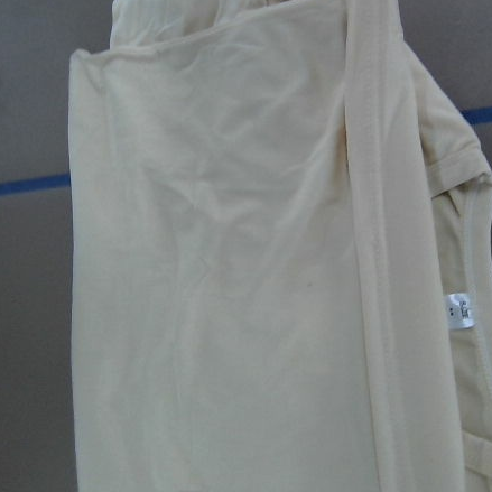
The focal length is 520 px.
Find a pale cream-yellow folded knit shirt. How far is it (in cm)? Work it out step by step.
Pixel: (237, 291)
Opposite edges: (74, 227), (491, 221)
Span in the image = √((491 − 74)² + (227 − 221)²) = 417 px
Real span ≈ 27.8 cm
Distance = focal length × real span / span in the image = 520 × 27.8 / 417 = 34.7 cm
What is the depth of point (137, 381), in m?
0.342
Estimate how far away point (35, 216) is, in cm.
39.2
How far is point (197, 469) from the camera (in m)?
0.329
